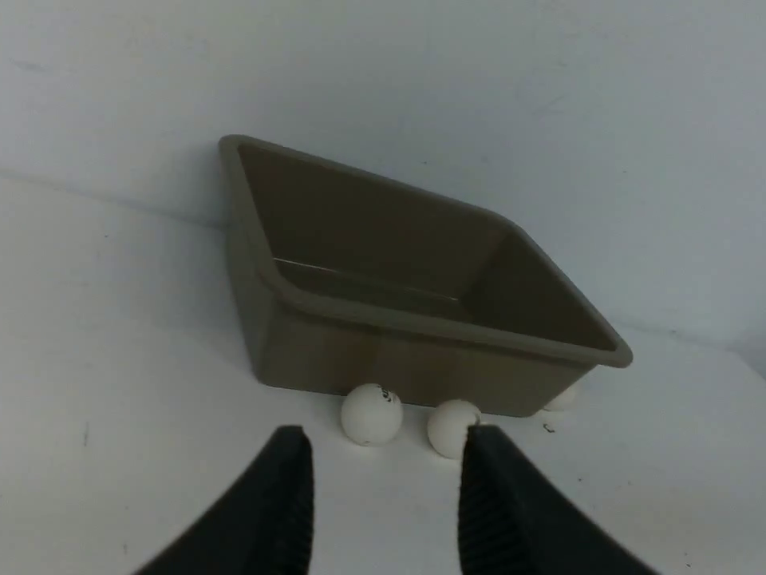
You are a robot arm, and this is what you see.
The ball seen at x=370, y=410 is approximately 3.9 centimetres in width.
